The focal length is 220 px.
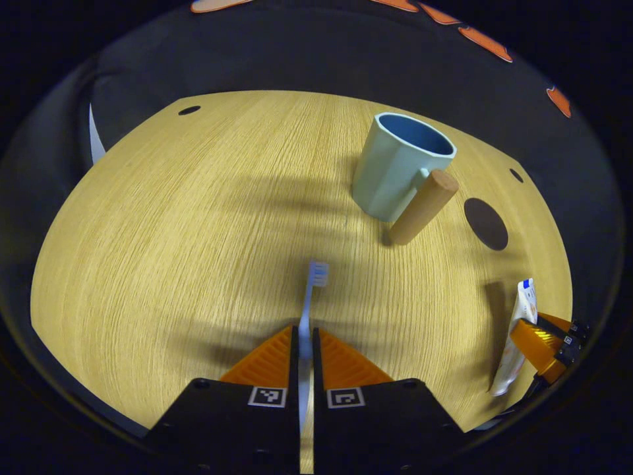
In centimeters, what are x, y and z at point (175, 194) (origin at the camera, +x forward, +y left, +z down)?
(23.2, 18.8, -6.7)

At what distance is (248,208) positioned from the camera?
0.741ft

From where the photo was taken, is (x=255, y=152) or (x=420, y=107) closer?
(x=255, y=152)

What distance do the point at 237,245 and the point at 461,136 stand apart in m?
0.63

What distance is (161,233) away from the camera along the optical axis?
7.85 inches

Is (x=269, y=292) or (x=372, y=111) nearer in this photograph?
(x=269, y=292)

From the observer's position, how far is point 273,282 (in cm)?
18.4

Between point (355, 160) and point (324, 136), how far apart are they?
0.09 m

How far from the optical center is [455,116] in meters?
0.39

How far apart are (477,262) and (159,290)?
38.0cm

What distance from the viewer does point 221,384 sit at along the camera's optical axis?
0.06m

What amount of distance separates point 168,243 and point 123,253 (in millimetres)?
71

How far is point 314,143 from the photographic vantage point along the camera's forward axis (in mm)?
305

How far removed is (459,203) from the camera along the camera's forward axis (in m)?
0.28

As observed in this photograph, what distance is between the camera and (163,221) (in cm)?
20.8

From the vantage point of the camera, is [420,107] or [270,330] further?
[420,107]

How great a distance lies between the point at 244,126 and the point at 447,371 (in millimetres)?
515

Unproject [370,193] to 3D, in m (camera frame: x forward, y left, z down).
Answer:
(0.209, -0.056, -0.051)

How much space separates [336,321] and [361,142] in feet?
1.02

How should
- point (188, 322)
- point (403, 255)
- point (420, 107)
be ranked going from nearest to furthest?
1. point (188, 322)
2. point (403, 255)
3. point (420, 107)

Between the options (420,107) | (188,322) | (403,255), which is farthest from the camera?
(420,107)

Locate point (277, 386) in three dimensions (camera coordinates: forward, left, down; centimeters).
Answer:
(6.5, 1.5, 7.0)

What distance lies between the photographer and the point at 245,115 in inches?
14.05
